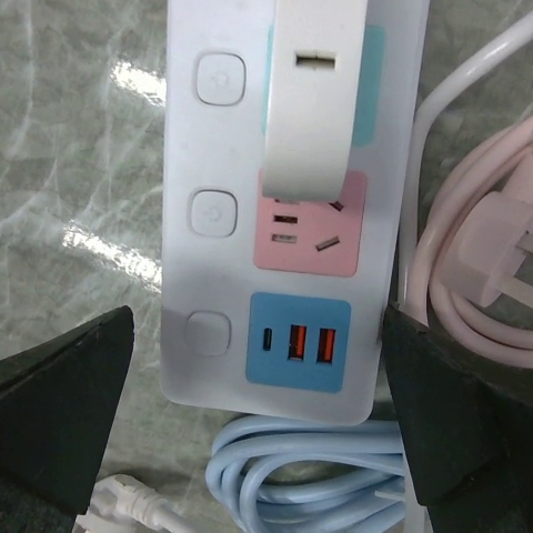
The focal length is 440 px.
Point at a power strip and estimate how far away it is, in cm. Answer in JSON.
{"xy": [275, 285], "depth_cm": 14.5}
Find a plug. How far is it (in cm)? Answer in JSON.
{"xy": [495, 239], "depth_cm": 13.2}
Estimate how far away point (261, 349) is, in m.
0.150
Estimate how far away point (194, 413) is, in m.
0.197
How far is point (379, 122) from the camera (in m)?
0.131
